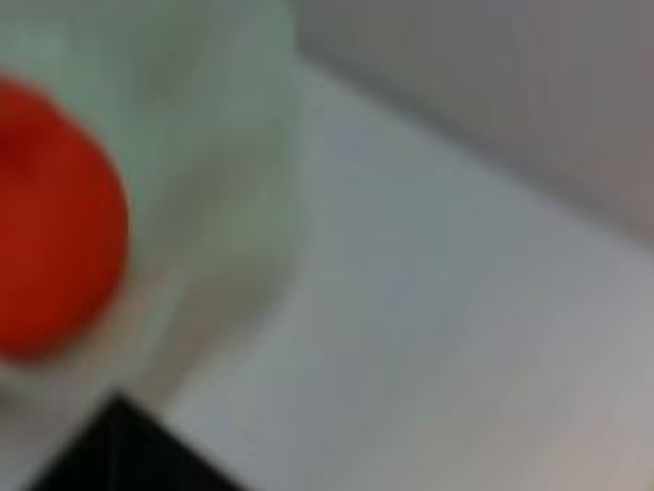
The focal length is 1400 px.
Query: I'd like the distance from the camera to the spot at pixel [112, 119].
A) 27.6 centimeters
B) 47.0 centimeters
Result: B)
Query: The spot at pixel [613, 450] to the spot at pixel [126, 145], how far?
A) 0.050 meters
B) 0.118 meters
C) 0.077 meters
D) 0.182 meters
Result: D)
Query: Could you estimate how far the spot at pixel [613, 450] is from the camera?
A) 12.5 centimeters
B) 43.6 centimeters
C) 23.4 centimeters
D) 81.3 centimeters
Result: B)
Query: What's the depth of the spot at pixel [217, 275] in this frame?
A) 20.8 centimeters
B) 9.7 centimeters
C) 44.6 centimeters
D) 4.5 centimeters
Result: C)
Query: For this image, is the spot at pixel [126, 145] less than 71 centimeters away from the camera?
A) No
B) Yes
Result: B)
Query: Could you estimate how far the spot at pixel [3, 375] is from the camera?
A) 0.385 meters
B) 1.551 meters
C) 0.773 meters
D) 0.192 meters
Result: A)
